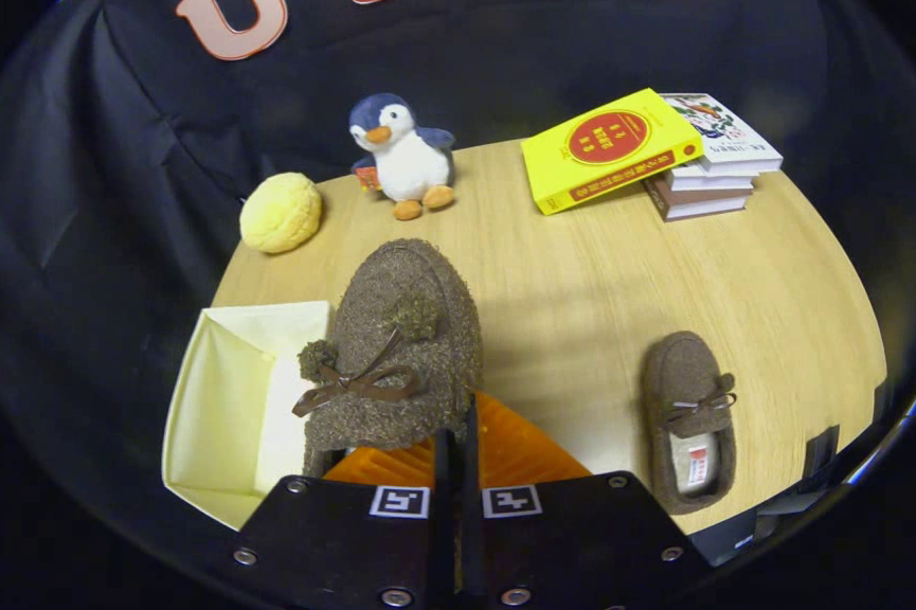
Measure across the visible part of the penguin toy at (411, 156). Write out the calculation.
True size: about 13.7 cm
Endpoints: (367, 156), (451, 156)
Size in the image = 451 - 367 = 84 px
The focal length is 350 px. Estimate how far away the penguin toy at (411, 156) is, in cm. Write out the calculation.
Distance from the camera = focal length * true size / size in the image = 350 * 13.7 / 84 = 57.1 cm
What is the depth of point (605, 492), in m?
0.06
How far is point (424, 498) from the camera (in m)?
0.06
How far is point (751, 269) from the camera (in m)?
0.35
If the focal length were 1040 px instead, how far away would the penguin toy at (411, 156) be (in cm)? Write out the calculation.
Distance from the camera = focal length * true size / size in the image = 1040 * 13.7 / 84 = 169.6 cm
